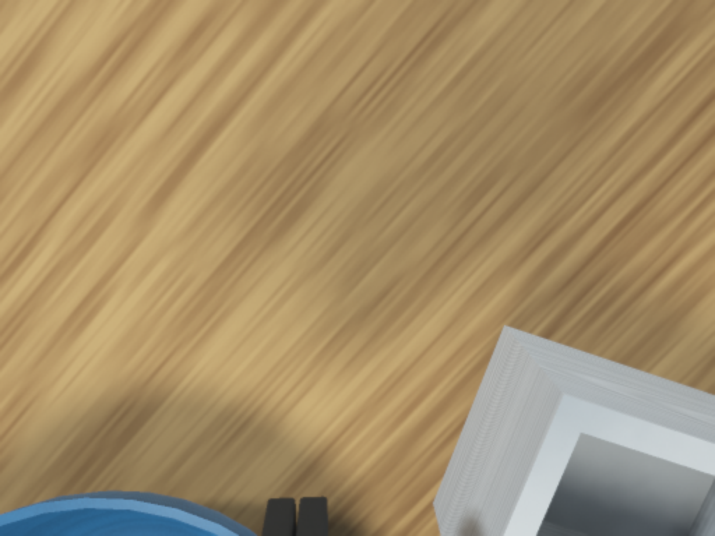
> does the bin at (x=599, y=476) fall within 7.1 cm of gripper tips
no
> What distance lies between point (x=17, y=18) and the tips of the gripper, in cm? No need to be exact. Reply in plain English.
Straight-line range from the fingertips to point (x=17, y=18): 16 cm.
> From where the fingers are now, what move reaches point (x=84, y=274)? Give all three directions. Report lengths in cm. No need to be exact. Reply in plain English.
For the tool tip to get to point (x=84, y=274), move it 7 cm to the left, 4 cm up and 7 cm forward.
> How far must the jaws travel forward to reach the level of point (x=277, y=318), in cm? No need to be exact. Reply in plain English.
Point (x=277, y=318) lies ahead of the gripper tips, along the gripper axis, by 7 cm.
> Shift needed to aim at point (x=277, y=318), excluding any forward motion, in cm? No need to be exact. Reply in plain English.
Lining the jaws up with point (x=277, y=318) requires a translation of 1 cm to the left and 3 cm up.
